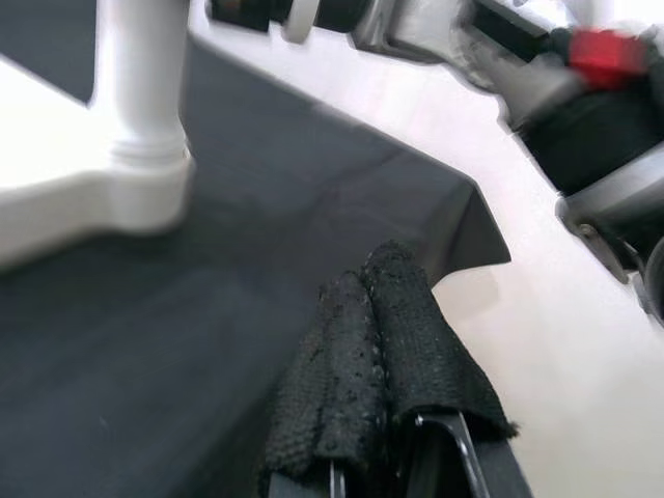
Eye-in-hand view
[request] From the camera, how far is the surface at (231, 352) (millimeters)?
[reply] 191 millimeters or so.
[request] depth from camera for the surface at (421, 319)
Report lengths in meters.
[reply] Estimated at 0.068 meters.
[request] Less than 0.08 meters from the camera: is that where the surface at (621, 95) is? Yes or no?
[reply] No.
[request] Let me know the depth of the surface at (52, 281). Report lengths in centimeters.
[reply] The depth is 19.1 centimeters.
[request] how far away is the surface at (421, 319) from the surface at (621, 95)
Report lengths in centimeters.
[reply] My estimate is 15.2 centimeters.
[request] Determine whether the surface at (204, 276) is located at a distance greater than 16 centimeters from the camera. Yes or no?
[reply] Yes.
